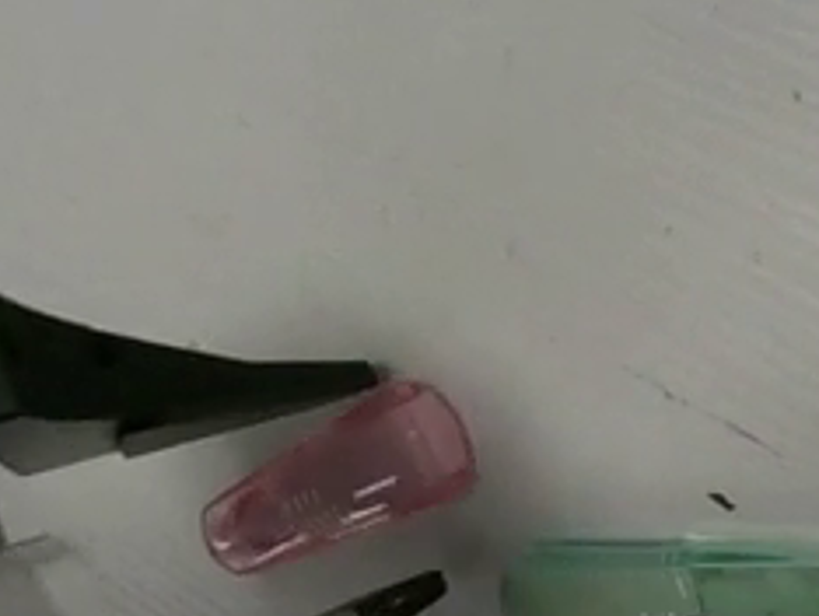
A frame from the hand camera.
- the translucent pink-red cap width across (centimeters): 2.5
